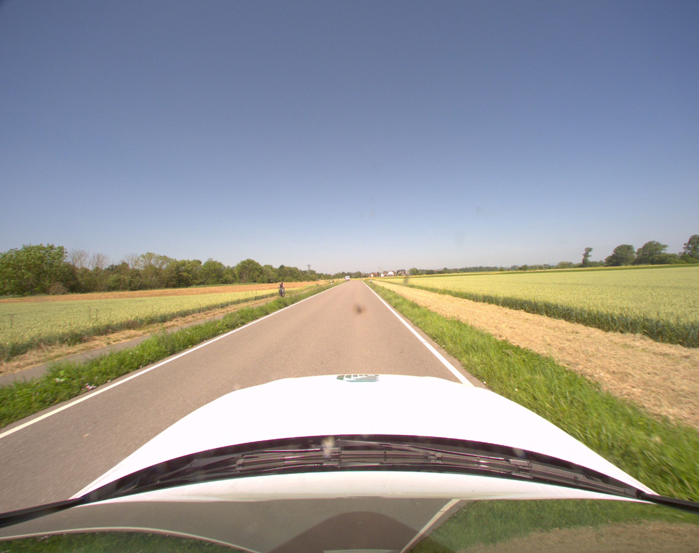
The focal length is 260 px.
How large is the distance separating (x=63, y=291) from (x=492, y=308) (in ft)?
347

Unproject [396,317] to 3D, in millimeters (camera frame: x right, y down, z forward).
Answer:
(1523, 1530, 9593)

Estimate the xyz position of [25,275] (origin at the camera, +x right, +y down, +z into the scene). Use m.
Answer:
(-93.08, 0.18, 74.04)

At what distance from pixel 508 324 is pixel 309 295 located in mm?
16801

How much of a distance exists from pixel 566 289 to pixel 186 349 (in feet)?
82.0

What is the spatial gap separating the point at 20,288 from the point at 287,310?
101323 millimetres

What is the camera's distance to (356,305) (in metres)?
13.6

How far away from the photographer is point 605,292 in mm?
16174

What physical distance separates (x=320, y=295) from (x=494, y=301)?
13.8 m

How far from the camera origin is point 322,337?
659 cm

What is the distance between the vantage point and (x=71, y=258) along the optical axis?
76.1 metres

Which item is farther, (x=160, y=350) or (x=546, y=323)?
(x=546, y=323)

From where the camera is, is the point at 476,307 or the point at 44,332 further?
the point at 476,307

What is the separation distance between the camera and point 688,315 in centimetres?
721

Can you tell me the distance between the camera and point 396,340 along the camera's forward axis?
619cm

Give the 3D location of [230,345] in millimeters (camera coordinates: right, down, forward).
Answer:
(-3033, 1714, 6434)

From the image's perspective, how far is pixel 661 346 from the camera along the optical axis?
21.0 feet

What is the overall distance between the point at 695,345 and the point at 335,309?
429 inches

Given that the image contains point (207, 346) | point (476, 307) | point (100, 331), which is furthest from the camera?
point (476, 307)

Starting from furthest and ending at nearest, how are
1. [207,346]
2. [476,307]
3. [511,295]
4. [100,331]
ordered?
[476,307] > [511,295] > [100,331] > [207,346]

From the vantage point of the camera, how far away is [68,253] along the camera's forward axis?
76.1m

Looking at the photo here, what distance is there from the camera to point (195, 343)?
677cm
